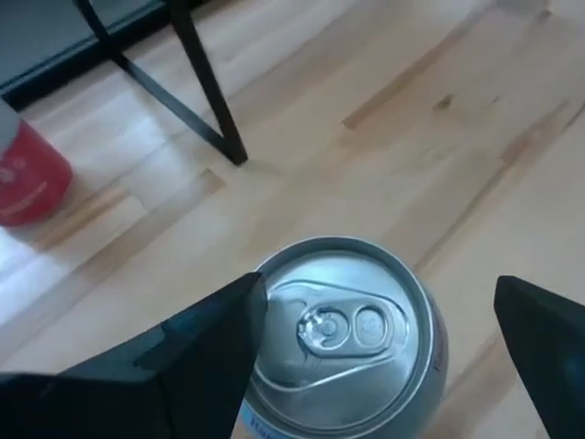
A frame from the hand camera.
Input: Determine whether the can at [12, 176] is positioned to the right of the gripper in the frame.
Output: nope
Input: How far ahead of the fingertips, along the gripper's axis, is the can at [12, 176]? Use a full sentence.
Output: In the pointing direction, the distance still to close between the jaws and the can at [12, 176] is 0.148 meters.
